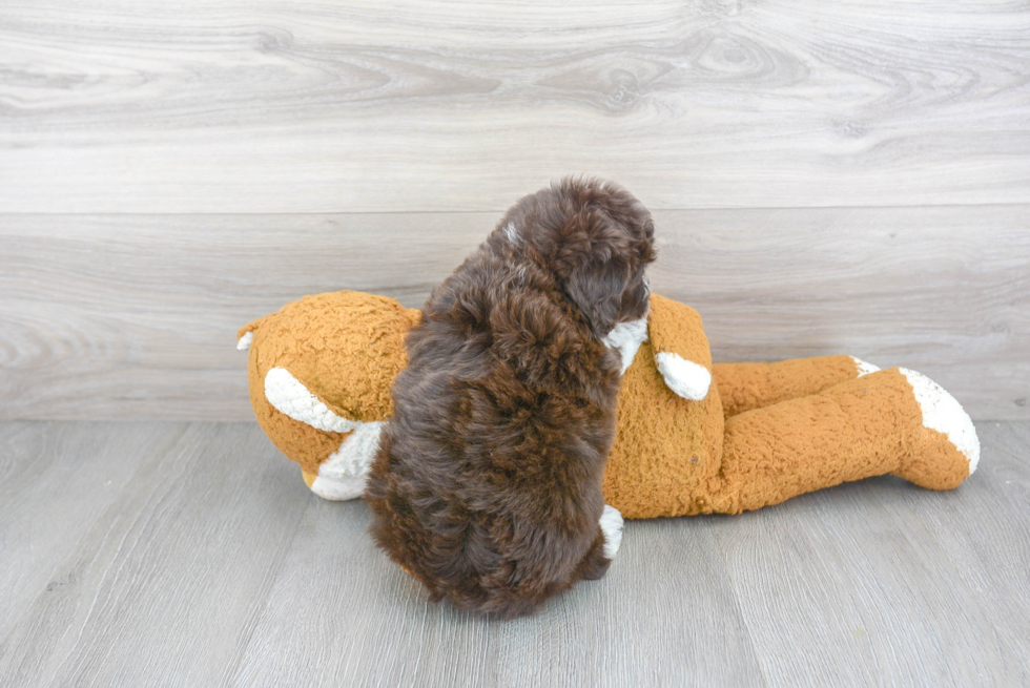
The stuffed animal sits 63.7 centimetres from the camera.
Of the spot at pixel (202, 242) and the puppy near (517, 402), the lower depth value goes to the puppy near (517, 402).
Out of the spot at pixel (565, 334) and the spot at pixel (419, 122), the one further from the camera is the spot at pixel (419, 122).
The range from the camera to the spot at pixel (773, 330) is 77.5 centimetres.
Measured in 3D, the distance from the puppy near (517, 402) to the stuffed animal near (658, 412) is 15.3 centimetres.
